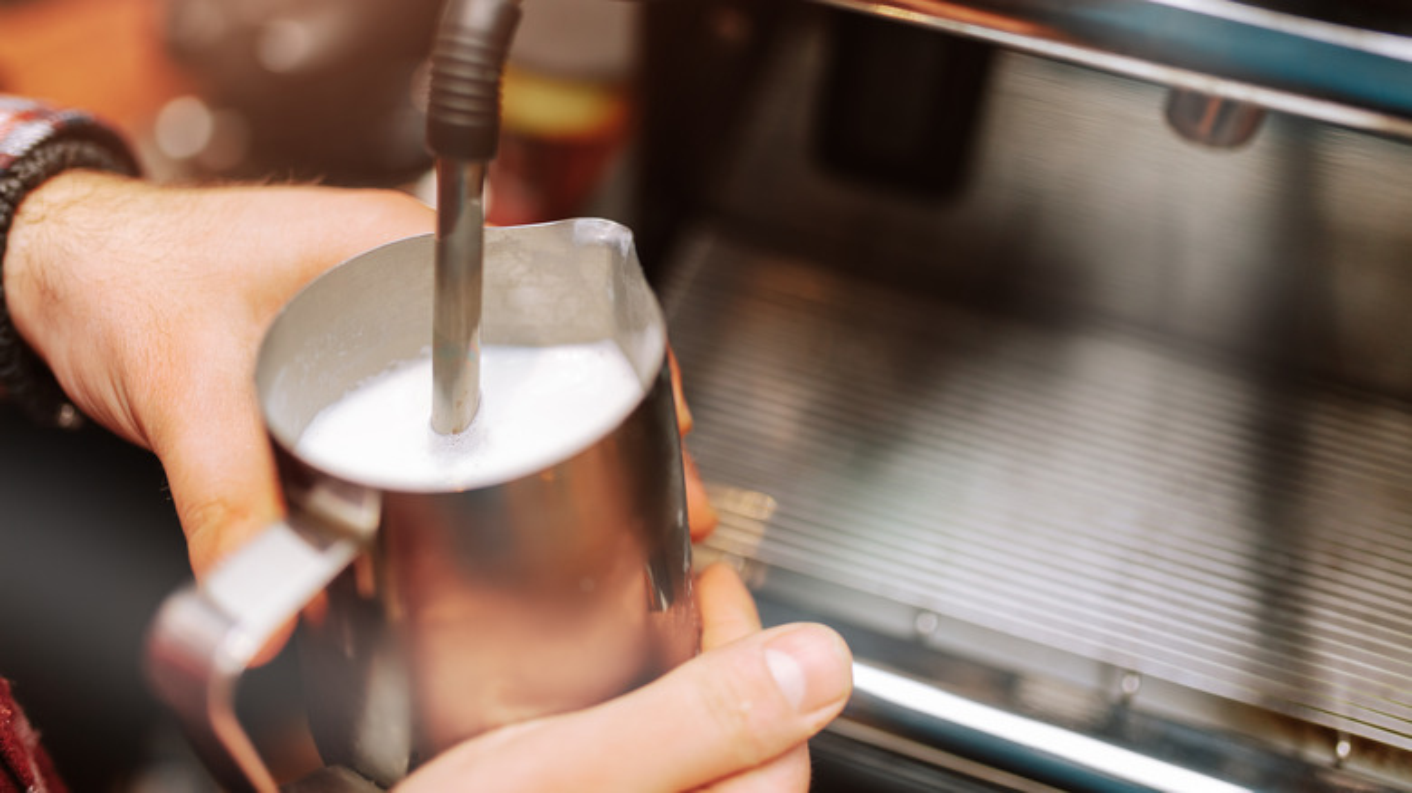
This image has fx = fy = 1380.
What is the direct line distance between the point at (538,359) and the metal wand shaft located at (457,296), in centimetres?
approx. 6.2 cm
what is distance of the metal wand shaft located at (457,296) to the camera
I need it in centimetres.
approx. 29.3 cm
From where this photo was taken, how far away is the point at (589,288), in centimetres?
approx. 34.7 cm
